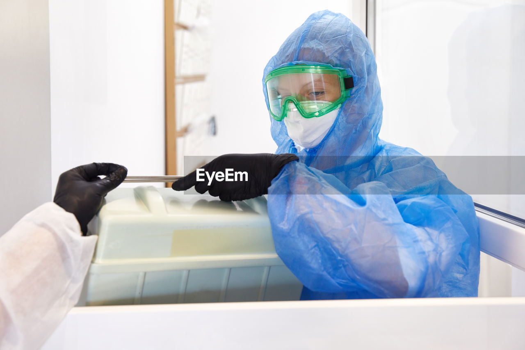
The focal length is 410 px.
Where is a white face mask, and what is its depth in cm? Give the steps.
Location: (309, 127)
Edges: (287, 131), (333, 123)
Apparent size = sqrt((333 - 287)**2 + (131 - 123)**2) = 47 px
True size ~ 10.2 cm
Depth = focal length * true size / apparent size = 410 * 10.2 / 47 = 89.0 cm
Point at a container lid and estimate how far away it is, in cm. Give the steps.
Location: (180, 227)
Edges: (95, 224), (270, 228)
Apparent size = sqrt((270 - 95)**2 + (228 - 224)**2) = 175 px
True size ~ 27.2 cm
Depth = focal length * true size / apparent size = 410 * 27.2 / 175 = 63.7 cm
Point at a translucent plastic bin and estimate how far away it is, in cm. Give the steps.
Location: (184, 251)
Edges: (97, 246), (296, 278)
Apparent size = sqrt((296 - 97)**2 + (278 - 246)**2) = 202 px
True size ~ 31.3 cm
Depth = focal length * true size / apparent size = 410 * 31.3 / 202 = 63.5 cm
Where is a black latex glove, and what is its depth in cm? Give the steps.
Location: (238, 163)
Edges: (173, 188), (298, 159)
Apparent size = sqrt((298 - 173)**2 + (188 - 159)**2) = 128 px
True size ~ 22.5 cm
Depth = focal length * true size / apparent size = 410 * 22.5 / 128 = 72.1 cm
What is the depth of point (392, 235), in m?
0.598
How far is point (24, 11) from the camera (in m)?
0.890
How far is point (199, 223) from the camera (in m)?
0.630
